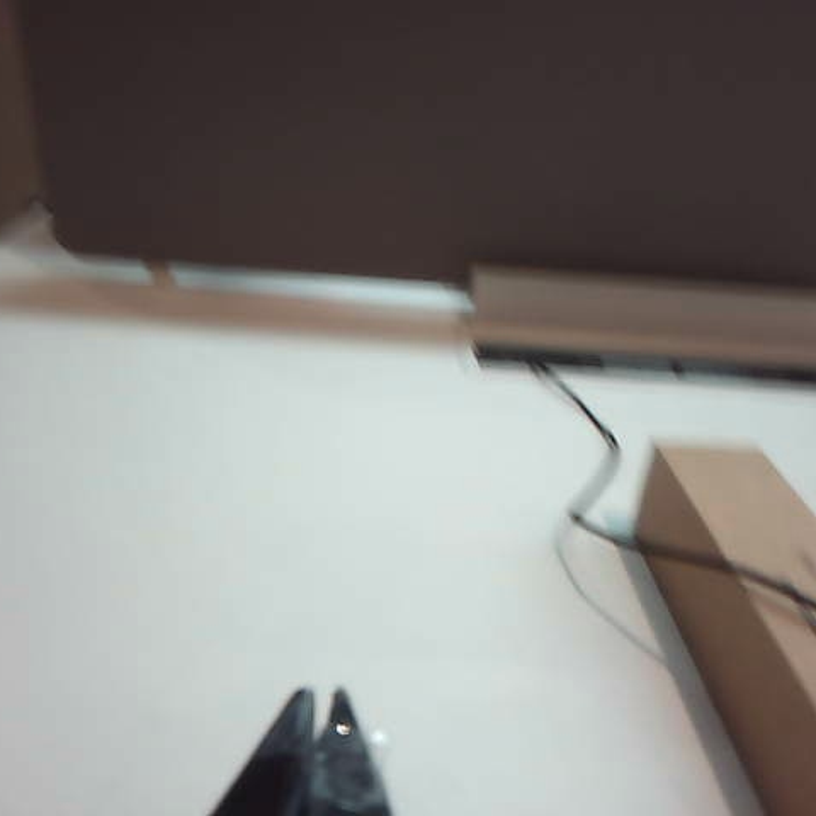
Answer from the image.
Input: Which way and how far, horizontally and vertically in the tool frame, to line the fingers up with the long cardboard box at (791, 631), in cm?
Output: right by 17.7, down by 16.5
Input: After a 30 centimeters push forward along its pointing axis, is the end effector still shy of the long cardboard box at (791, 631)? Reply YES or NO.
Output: NO.
